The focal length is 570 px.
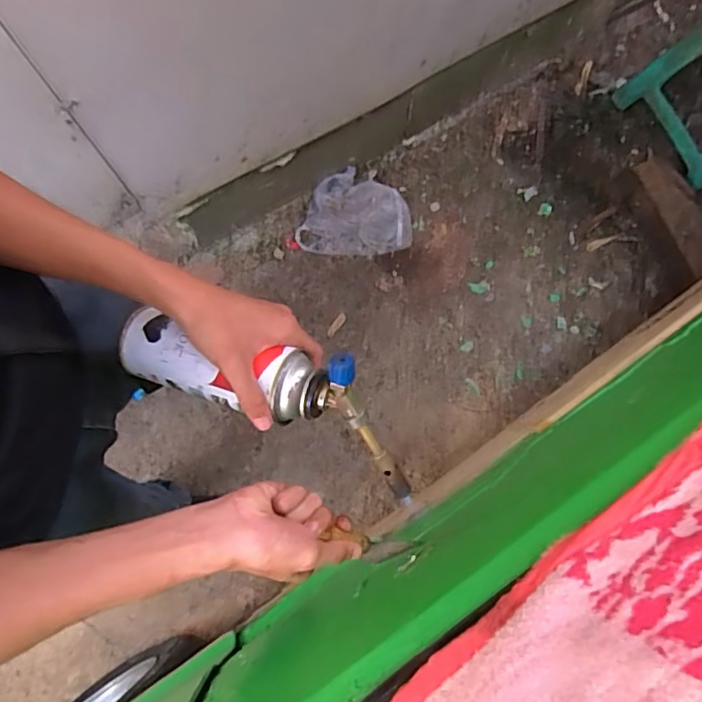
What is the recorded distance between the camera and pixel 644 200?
4.494ft

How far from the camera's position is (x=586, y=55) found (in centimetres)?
146.5

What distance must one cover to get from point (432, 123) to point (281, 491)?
116.7cm

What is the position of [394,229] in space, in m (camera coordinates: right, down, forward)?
(0.107, -0.297, 1.397)

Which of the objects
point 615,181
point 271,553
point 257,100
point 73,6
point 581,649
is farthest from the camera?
point 615,181

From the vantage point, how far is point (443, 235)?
1.39m

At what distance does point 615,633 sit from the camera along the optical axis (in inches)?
10.36

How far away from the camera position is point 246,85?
937 mm

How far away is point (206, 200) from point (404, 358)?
1.873ft

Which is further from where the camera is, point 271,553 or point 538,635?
point 271,553

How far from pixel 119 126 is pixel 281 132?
342 mm

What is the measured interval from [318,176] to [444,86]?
341 mm

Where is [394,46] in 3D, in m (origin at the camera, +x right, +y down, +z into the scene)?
(0.082, -0.574, 1.074)

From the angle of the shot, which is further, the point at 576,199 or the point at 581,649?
the point at 576,199

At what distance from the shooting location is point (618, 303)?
4.483ft

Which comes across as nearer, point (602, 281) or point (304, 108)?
point (304, 108)

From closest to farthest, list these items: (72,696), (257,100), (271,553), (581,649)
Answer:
1. (581,649)
2. (271,553)
3. (257,100)
4. (72,696)

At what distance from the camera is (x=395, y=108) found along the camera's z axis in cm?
123.5

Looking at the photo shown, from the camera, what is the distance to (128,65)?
30.21 inches

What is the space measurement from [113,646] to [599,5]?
180.7 cm

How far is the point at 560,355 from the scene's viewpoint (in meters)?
1.36

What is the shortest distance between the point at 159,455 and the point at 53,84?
826 millimetres

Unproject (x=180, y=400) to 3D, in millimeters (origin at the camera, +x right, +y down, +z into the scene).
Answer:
(-390, 112, 1309)
